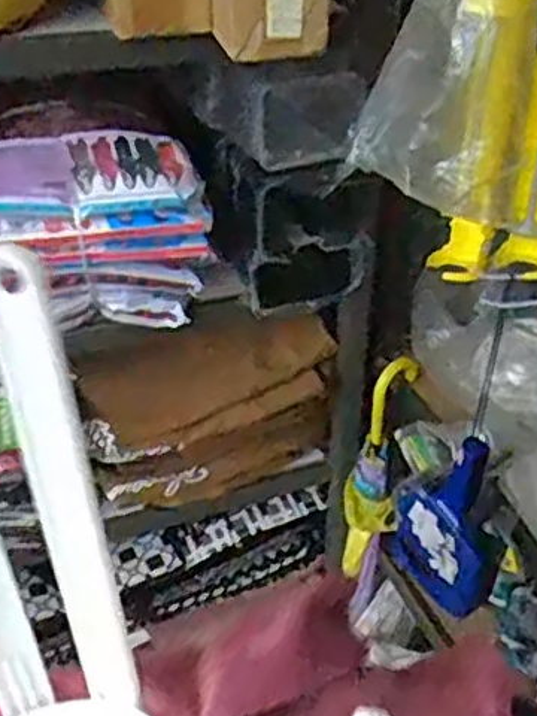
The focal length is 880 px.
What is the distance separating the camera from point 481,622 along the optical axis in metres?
1.152

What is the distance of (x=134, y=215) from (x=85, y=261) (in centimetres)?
6.8

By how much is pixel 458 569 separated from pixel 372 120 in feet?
1.545

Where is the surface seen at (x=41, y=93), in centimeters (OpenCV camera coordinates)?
(-23.7, -27.6, 97.1)

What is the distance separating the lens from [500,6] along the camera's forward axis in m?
0.657

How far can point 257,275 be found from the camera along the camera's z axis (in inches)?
37.83

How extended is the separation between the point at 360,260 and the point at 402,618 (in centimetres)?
62.3

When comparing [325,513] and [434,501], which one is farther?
[325,513]

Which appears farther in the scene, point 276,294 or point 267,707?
point 276,294

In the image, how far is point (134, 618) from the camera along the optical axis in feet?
4.186

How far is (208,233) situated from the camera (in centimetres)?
93.7

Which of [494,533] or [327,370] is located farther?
[327,370]

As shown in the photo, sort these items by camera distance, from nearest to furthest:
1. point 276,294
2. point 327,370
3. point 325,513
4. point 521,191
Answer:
point 521,191, point 276,294, point 327,370, point 325,513

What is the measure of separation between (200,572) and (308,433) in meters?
0.291

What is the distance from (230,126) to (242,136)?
1.58 inches

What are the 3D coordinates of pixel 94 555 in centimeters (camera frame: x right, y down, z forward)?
(-5.0, 5.8, 25.7)

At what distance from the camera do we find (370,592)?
1.354m

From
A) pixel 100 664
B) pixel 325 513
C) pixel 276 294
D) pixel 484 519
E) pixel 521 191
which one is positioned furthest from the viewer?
pixel 325 513

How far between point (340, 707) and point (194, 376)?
2.502 ft

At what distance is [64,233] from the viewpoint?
0.890m

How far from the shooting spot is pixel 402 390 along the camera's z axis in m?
1.073

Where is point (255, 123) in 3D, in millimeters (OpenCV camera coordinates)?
(-11, -222, 861)

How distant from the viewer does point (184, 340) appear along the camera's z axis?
1.005 metres
